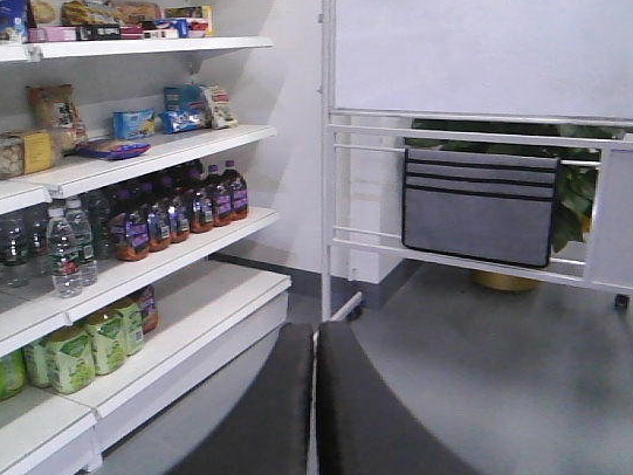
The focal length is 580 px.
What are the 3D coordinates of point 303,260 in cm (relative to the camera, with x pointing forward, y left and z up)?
(231.3, 5.3, -9.2)

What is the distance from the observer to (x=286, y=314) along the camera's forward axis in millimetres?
2165

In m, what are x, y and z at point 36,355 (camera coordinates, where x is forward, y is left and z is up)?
(1.434, 0.685, -0.288)

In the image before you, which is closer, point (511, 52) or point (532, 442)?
point (511, 52)

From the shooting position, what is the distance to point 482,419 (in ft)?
5.334

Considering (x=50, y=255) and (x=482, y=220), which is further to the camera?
(x=482, y=220)

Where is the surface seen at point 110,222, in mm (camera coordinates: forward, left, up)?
(1596, 567, 40)

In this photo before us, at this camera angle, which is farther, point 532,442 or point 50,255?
point 532,442

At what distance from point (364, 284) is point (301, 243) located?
0.977ft

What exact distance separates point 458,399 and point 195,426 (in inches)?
29.58

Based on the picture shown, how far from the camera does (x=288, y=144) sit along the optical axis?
2182mm

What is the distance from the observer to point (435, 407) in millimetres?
1679

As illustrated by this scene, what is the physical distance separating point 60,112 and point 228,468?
1.685m

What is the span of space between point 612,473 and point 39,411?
1.383 meters

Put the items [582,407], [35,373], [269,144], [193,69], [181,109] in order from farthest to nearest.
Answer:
[269,144] → [193,69] → [181,109] → [582,407] → [35,373]

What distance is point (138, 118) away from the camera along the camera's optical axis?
1792 mm

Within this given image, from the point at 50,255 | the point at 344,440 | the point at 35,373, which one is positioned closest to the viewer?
the point at 344,440

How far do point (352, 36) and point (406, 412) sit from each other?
1.610 meters

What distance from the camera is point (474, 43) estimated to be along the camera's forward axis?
4.738 feet

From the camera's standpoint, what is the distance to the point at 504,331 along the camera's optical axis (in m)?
2.087

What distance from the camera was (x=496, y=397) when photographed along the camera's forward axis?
67.81 inches

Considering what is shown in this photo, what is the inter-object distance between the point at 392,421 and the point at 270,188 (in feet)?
7.280

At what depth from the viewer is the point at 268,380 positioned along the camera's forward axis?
3.65 inches
